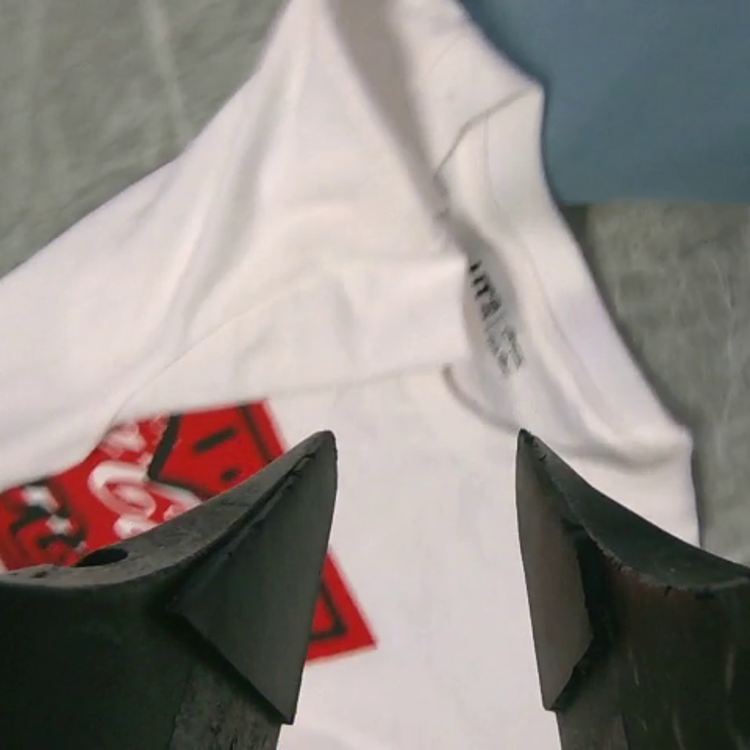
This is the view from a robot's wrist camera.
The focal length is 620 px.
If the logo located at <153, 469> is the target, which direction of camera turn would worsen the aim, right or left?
right
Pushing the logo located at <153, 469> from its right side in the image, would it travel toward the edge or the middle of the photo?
the edge
